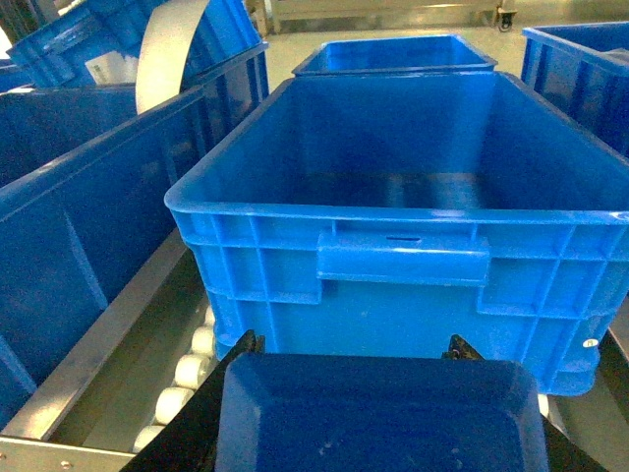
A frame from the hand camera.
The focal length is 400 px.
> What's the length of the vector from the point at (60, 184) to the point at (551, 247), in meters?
Roughly 0.372 m.
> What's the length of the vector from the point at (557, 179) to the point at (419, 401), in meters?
Roughly 0.375 m.
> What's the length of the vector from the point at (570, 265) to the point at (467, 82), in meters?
Roughly 0.416 m.
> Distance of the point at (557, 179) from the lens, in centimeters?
36.5 cm from the camera.
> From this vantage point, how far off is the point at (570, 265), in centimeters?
That's 23.6 cm.
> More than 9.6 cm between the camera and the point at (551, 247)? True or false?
true
